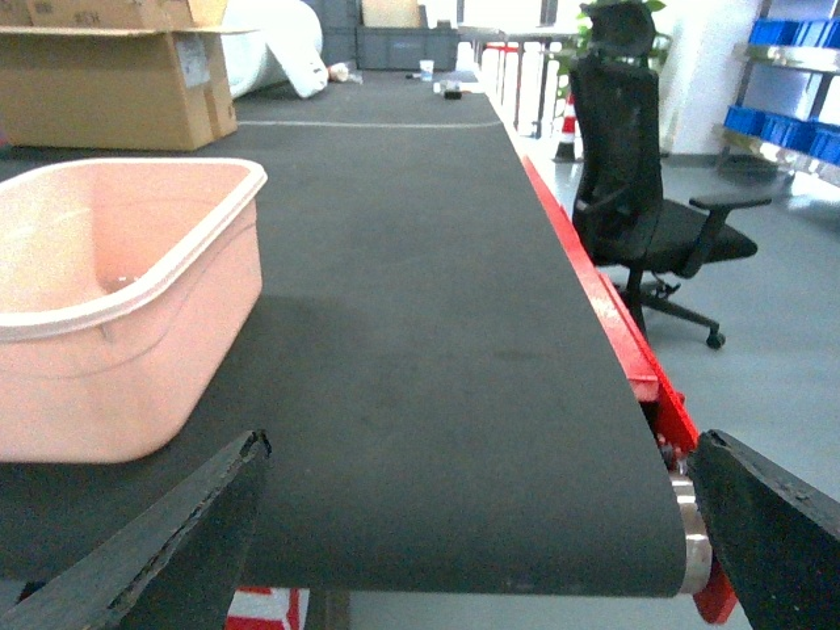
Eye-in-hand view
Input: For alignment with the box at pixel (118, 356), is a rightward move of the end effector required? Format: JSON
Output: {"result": false}
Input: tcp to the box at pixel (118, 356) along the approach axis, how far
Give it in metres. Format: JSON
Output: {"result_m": 0.190}
